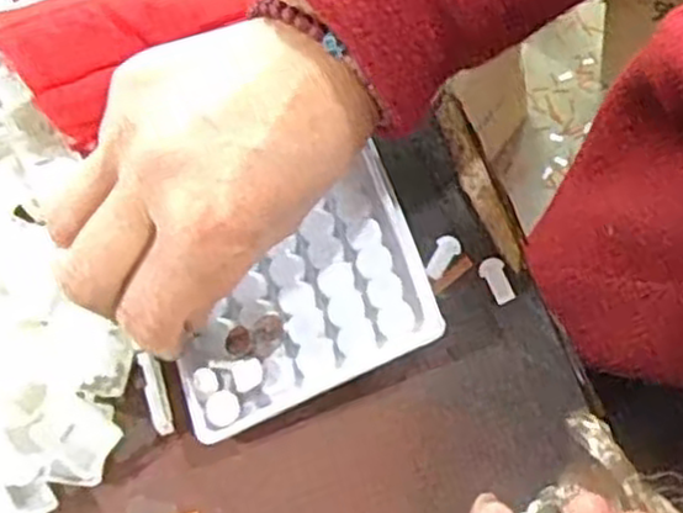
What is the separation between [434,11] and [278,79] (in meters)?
0.055

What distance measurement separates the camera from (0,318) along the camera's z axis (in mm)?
356

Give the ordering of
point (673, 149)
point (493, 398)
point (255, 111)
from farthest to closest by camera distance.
1. point (673, 149)
2. point (493, 398)
3. point (255, 111)

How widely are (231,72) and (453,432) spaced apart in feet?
0.482

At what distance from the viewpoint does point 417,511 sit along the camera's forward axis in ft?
1.022

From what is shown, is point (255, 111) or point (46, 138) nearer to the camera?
point (255, 111)

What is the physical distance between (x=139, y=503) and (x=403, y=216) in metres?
0.136

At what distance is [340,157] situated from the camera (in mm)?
283

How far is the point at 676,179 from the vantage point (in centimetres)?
40.4

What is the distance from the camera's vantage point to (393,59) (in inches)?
10.74

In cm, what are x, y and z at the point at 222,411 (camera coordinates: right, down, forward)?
(-3.9, 5.3, 32.9)

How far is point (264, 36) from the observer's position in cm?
28.4

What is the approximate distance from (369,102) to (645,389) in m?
0.188

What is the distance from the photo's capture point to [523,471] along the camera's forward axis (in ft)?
0.991

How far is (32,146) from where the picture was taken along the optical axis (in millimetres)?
367

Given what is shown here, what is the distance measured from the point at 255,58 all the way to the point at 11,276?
0.470 feet

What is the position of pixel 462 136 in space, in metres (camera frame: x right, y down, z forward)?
(0.049, -0.048, 0.340)

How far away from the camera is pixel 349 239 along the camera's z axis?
1.080 ft

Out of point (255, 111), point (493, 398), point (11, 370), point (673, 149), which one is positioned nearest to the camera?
point (255, 111)

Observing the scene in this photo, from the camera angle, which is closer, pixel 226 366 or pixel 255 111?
pixel 255 111

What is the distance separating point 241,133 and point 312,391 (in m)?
0.103

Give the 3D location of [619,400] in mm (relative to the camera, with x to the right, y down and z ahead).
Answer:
(122, 63, 374)

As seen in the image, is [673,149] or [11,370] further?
[673,149]
